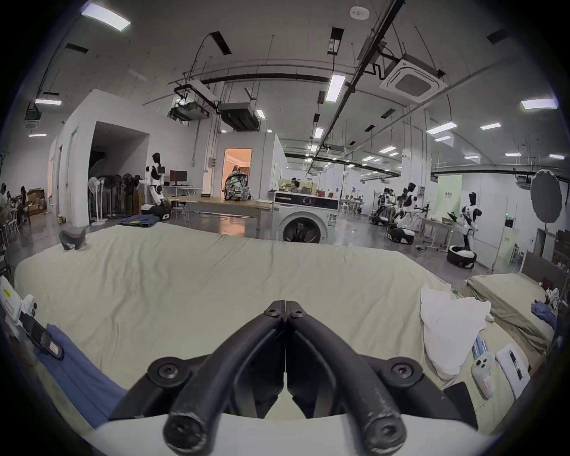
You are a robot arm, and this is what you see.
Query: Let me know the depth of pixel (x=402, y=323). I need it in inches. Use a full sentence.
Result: Pixel (x=402, y=323) sits 13.5 in from the camera.
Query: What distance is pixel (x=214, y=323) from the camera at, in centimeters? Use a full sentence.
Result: The estimated depth of pixel (x=214, y=323) from the camera is 32.5 cm.
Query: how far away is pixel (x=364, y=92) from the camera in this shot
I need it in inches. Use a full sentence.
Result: The camera sees pixel (x=364, y=92) at a depth of 179.4 in.
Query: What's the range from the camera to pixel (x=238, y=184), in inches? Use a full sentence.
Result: The distance from the camera to pixel (x=238, y=184) is 56.5 in.
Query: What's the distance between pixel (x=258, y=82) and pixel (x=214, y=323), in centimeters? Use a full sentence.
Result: As the crow flies, pixel (x=258, y=82) to pixel (x=214, y=323) is 751.3 cm.
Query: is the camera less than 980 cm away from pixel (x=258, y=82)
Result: Yes
